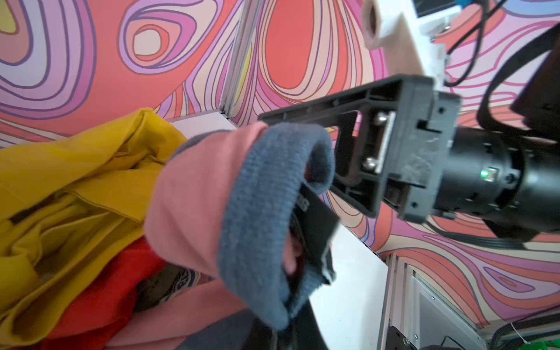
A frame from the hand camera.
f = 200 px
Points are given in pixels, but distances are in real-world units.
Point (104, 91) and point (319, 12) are 513 millimeters apart.
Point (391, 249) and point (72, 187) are 723 millimeters apart.
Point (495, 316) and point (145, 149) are 885 millimeters apart.
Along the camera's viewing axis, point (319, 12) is 472 millimeters out.
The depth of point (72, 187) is 183 millimeters.
